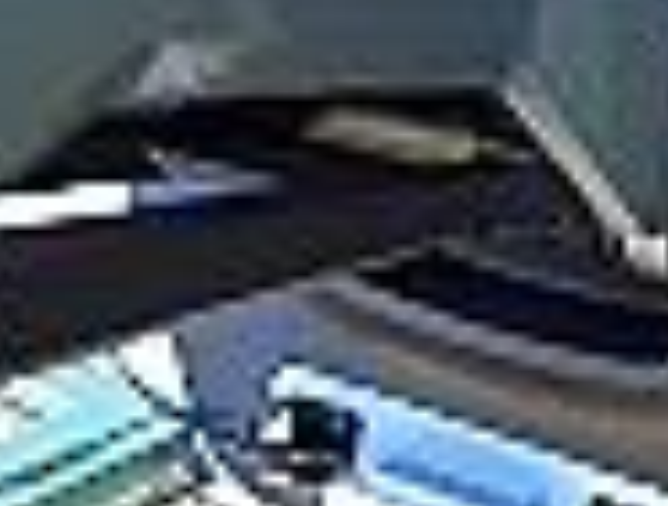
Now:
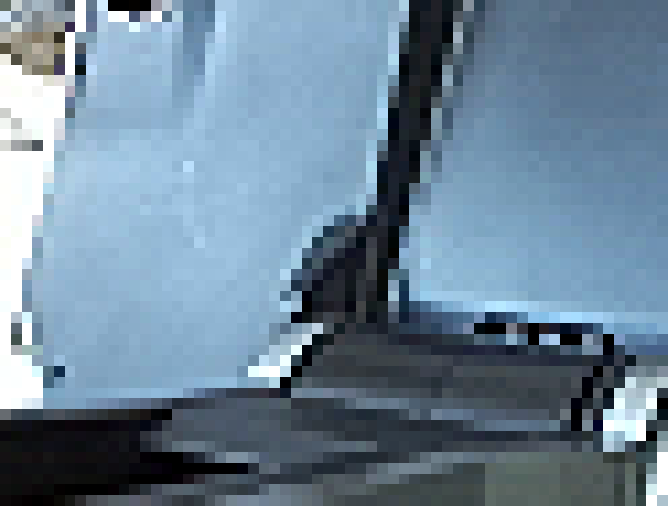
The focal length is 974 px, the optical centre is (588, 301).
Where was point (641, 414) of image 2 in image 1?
out of view
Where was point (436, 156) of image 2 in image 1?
out of view
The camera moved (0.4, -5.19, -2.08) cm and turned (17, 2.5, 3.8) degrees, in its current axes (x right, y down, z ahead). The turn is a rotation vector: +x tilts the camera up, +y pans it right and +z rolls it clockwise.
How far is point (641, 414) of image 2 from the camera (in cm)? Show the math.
In image 1: out of view, so can't triangulate
Depth by eye ≈ 33.9 cm
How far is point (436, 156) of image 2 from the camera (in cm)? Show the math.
In image 1: out of view, so can't triangulate
Depth by eye ≈ 51.4 cm
